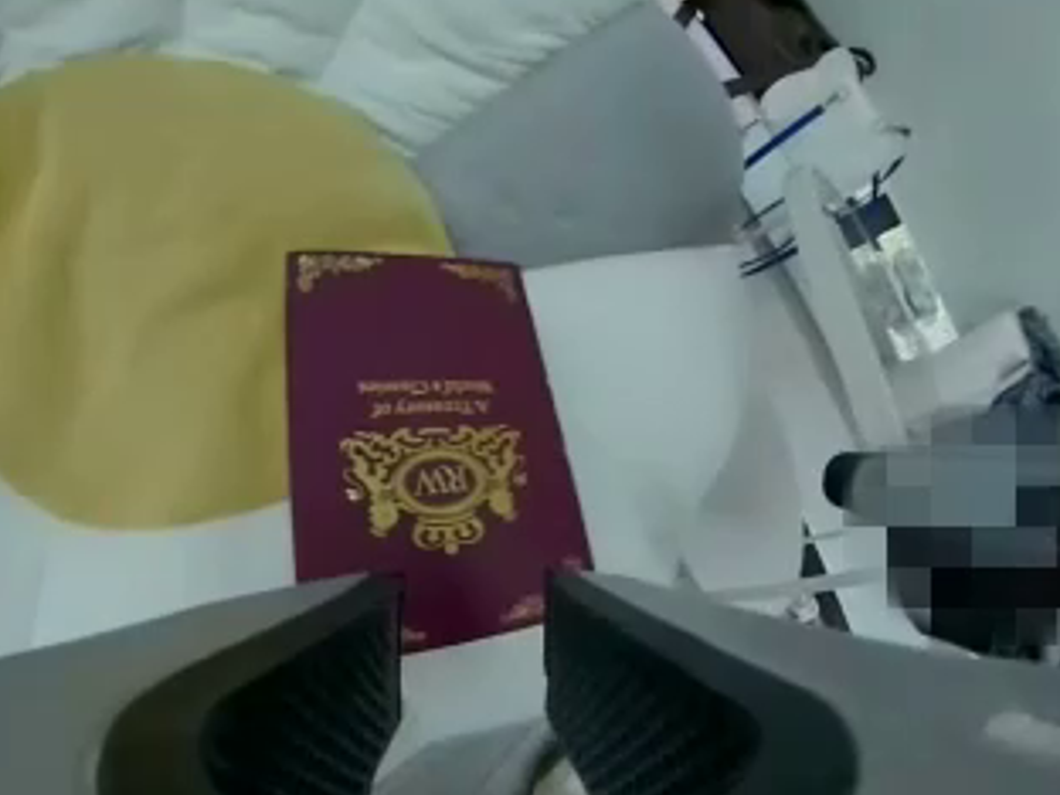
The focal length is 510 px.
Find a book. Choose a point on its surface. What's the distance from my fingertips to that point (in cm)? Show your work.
Where the fingertips would meet: pixel (530, 562), depth: about 11.0 cm
Book: pixel (422, 453), depth: about 25.7 cm
Forward = object depth - fingertip depth = 25.7 - 11.0 = 14.7 cm
Right of the fingertips: about -4.5 cm
Down from the fingertips: about 1.1 cm
Total distance = sqrt(forward^2 + right^2 + down^2) = sqrt(14.7^2 + (-4.5)^2 + 1.1^2) = 15.4 cm
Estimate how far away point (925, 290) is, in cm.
82.0
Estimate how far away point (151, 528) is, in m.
0.222
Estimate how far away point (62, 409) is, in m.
0.209
